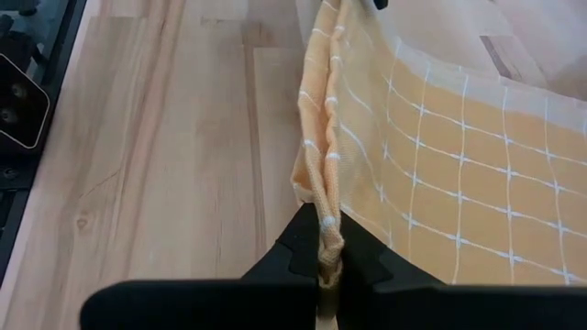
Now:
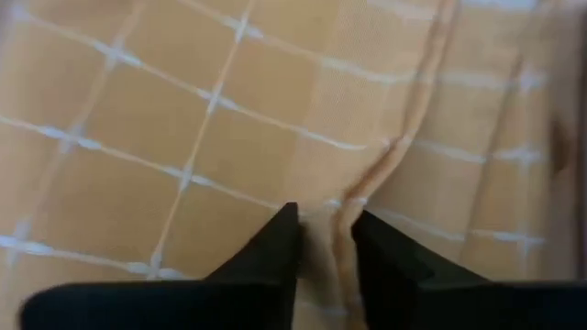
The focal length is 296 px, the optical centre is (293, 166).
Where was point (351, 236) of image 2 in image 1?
on the gripper
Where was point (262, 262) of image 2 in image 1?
on the gripper
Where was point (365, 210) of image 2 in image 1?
on the gripper
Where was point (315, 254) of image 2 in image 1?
moved
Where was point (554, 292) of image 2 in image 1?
on the gripper
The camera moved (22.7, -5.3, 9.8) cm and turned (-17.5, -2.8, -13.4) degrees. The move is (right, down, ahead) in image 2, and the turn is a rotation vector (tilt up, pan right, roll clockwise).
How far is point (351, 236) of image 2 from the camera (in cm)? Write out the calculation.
In image 1: it moves with the camera, so can't triangulate
Estimated depth ≈ 9.5 cm
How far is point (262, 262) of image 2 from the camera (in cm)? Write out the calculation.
In image 1: it moves with the camera, so can't triangulate
Estimated depth ≈ 6.3 cm
